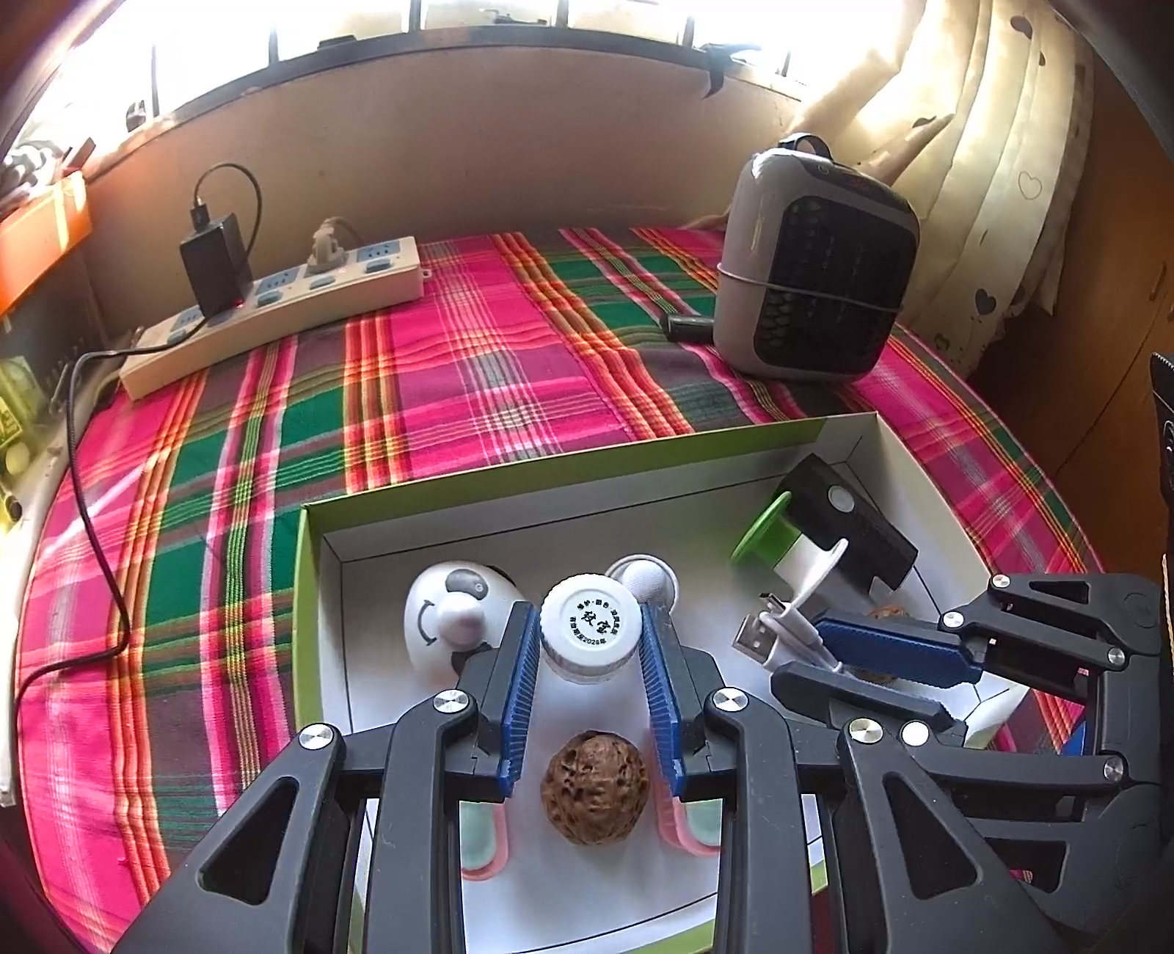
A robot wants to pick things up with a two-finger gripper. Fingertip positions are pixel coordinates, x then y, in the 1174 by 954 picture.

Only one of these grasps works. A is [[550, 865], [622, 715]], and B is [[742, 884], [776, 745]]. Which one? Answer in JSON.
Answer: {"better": "A", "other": "misses"}

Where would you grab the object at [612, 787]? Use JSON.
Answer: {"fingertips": [[569, 701], [610, 875]]}

